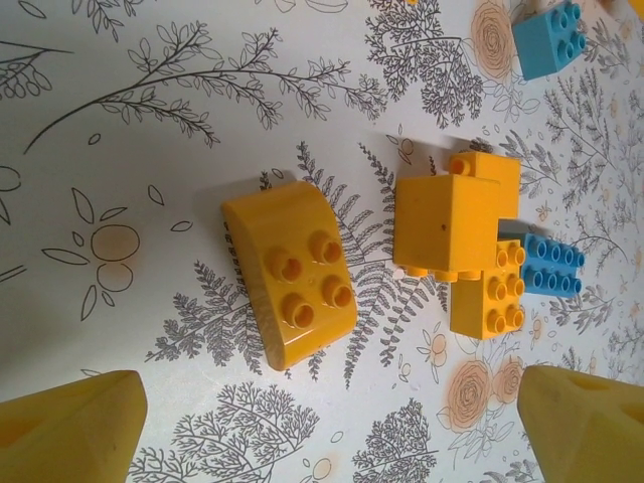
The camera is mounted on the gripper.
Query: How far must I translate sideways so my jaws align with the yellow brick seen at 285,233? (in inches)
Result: 0.6 in left
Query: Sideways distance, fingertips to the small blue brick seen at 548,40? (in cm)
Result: 11.8 cm right
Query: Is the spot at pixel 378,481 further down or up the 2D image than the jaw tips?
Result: Down
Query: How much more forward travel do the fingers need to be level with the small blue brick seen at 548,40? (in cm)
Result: Around 16.6 cm
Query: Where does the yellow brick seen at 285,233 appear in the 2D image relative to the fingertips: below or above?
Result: Above
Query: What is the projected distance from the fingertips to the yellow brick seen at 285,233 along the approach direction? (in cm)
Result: Around 4.4 cm
